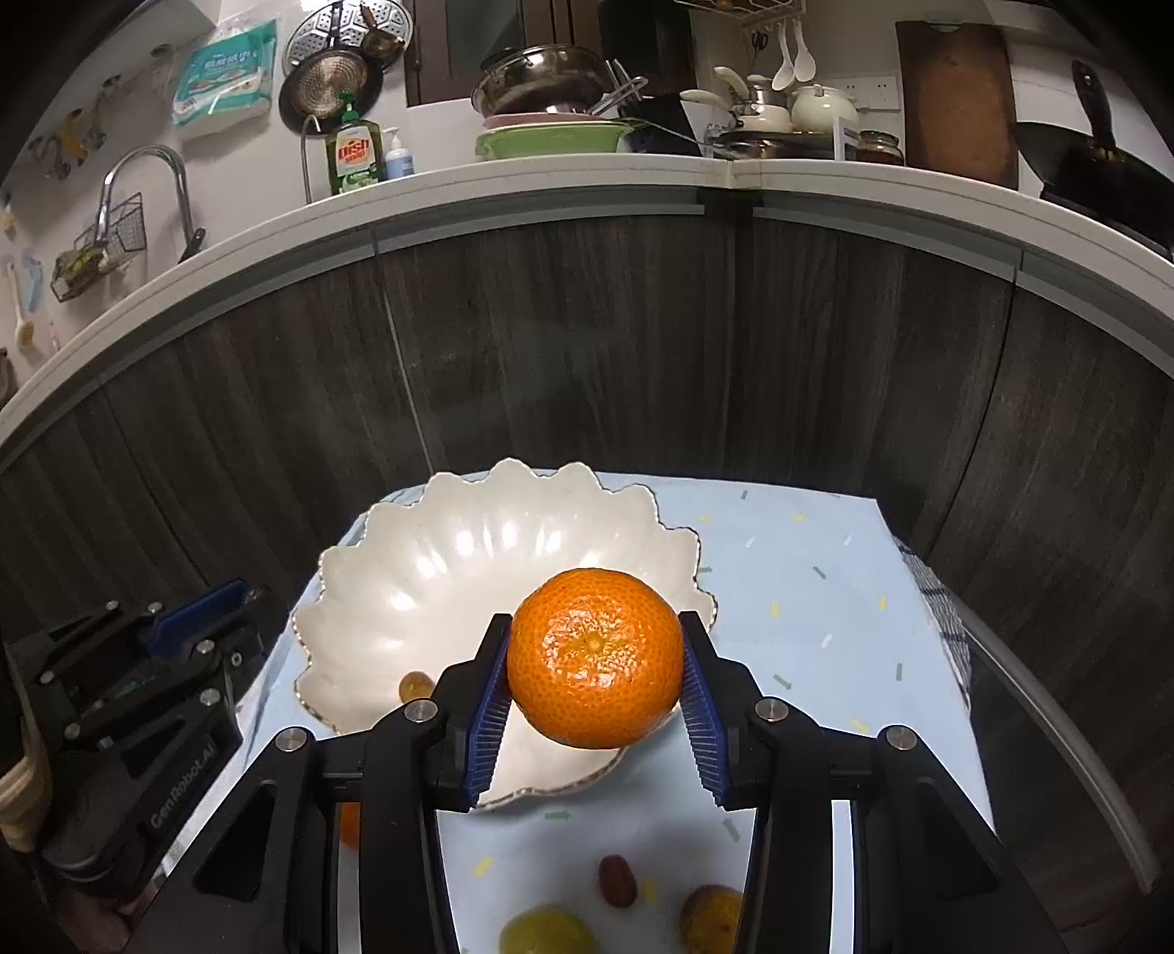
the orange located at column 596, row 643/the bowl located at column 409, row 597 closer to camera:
orange
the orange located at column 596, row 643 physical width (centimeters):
3.9
